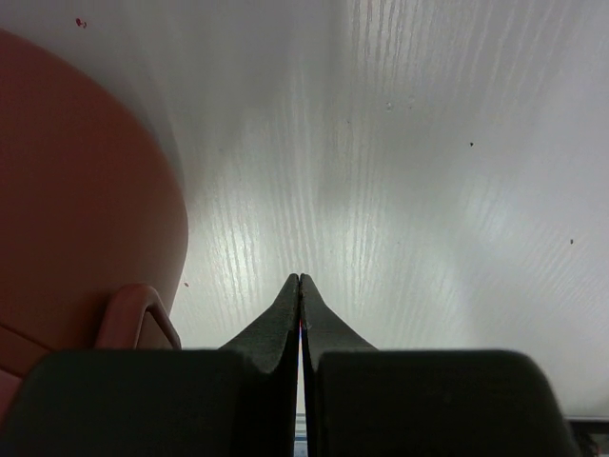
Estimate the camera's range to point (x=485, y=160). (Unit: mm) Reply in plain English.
Measured from the camera, point (x=485, y=160) is 151 millimeters away.
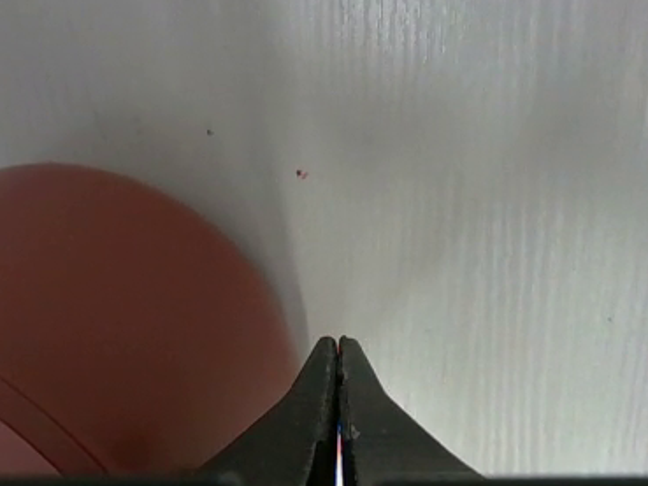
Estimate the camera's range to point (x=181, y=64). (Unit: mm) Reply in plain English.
Measured from the camera, point (x=181, y=64) is 191 millimeters away.
